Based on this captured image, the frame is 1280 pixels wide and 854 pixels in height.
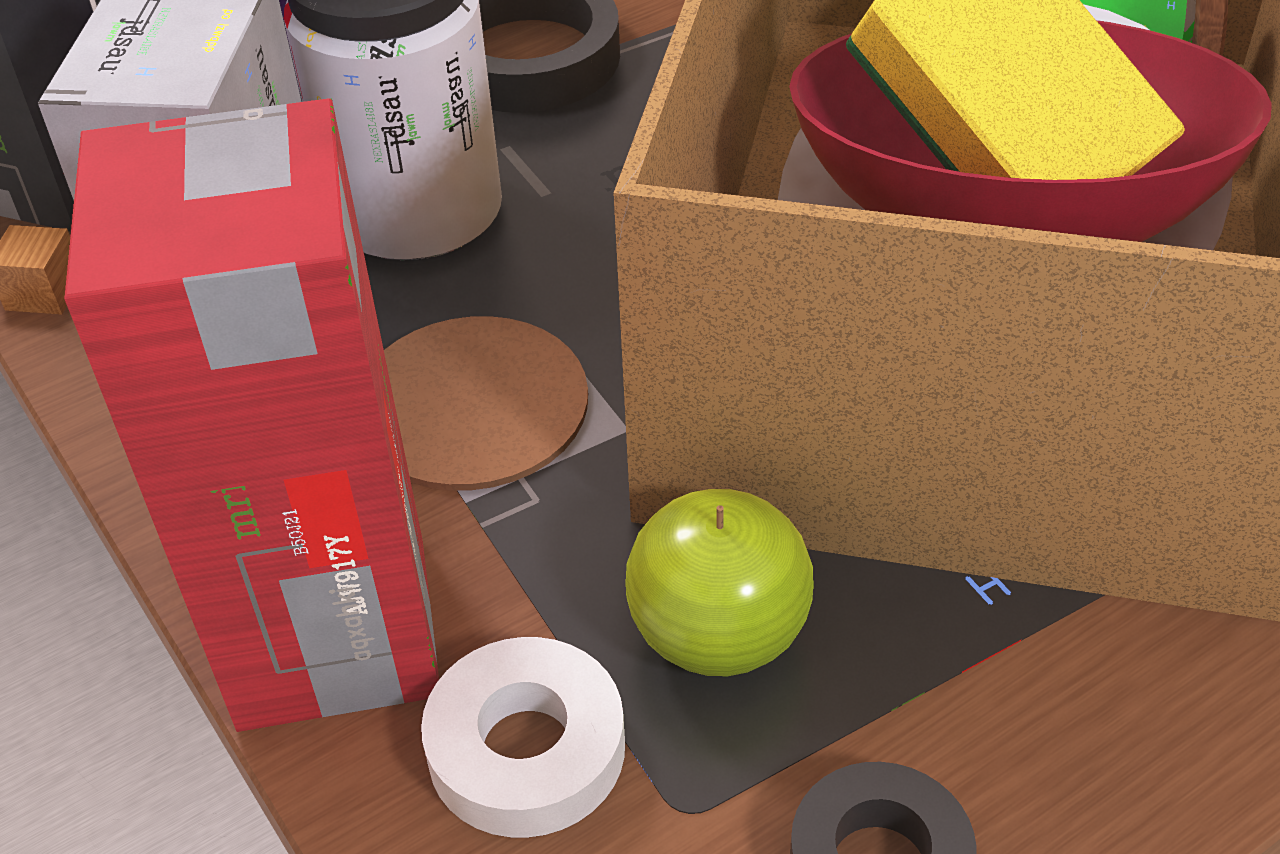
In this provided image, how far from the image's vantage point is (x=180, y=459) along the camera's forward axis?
1.560 feet

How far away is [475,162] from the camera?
28.97 inches

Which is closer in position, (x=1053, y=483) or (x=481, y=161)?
(x=1053, y=483)

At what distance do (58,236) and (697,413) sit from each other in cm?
34.1

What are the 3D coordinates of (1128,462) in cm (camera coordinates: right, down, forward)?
(17.3, 1.3, 55.8)

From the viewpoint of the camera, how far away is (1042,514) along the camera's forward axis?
587 millimetres

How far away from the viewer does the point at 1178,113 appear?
0.682 meters

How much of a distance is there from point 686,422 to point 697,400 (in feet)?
0.044

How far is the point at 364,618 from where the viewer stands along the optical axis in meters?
0.547

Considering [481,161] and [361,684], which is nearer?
[361,684]

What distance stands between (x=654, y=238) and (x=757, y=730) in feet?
0.604

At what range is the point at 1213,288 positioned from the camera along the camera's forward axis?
0.495 m

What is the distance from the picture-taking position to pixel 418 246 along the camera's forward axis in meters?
0.748

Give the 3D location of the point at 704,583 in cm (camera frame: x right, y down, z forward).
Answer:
(2.3, 5.5, 54.9)

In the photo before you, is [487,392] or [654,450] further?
[487,392]

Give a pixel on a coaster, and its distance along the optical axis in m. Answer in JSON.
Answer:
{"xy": [484, 401], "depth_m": 0.689}

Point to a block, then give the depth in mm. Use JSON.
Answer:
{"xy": [34, 269], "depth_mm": 724}

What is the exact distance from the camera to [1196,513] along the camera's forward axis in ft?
1.867

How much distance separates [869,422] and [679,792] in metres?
0.149
